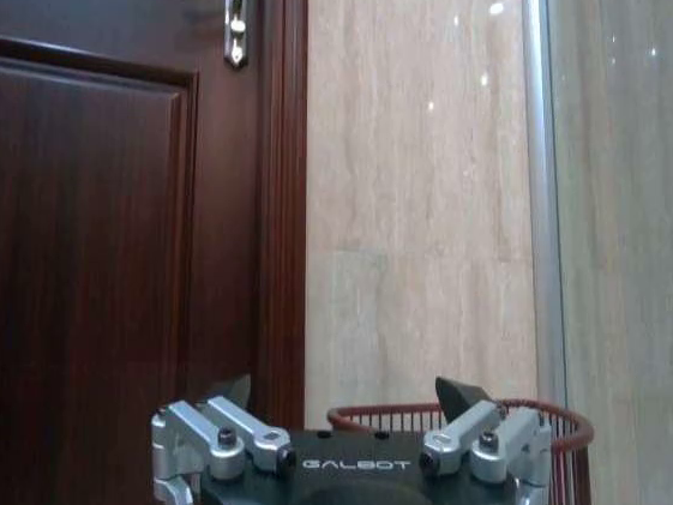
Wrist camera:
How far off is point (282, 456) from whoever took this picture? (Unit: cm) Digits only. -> 11.9
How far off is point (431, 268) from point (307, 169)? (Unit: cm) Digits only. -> 26.7
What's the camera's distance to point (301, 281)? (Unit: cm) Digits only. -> 63.4
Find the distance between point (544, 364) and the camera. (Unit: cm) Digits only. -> 76.6
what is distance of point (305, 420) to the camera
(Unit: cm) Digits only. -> 63.5
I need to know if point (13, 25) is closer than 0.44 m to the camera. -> No
